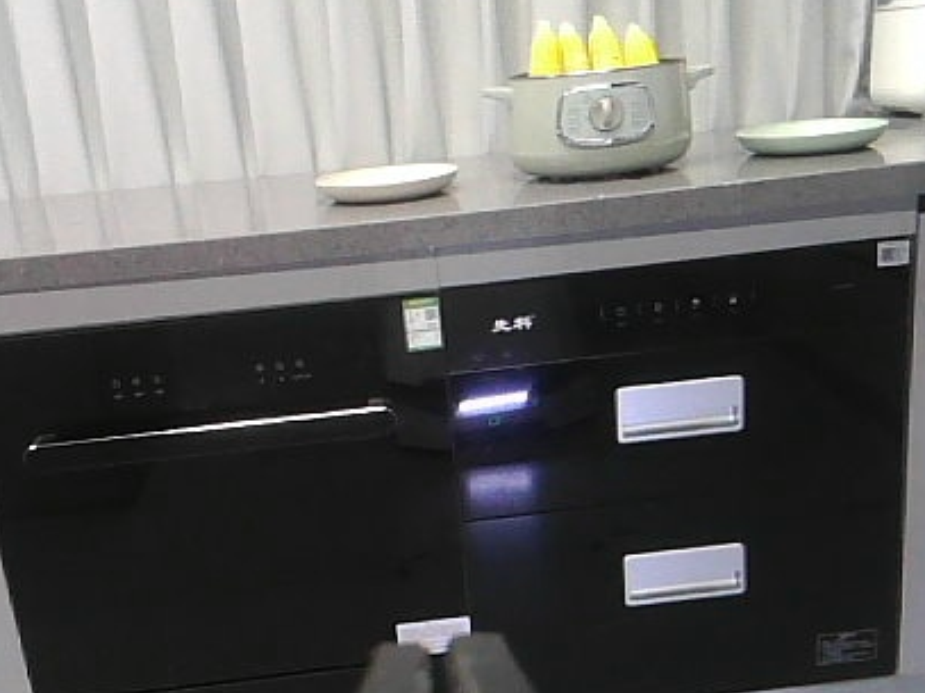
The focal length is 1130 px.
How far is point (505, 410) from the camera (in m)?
1.427
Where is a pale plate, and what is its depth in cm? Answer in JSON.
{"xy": [387, 180], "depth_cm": 157.3}
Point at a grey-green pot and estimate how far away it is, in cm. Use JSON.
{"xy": [596, 126], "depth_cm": 140.8}
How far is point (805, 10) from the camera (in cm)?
186.7
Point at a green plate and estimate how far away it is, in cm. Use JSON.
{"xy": [812, 135], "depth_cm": 147.0}
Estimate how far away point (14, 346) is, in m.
1.349
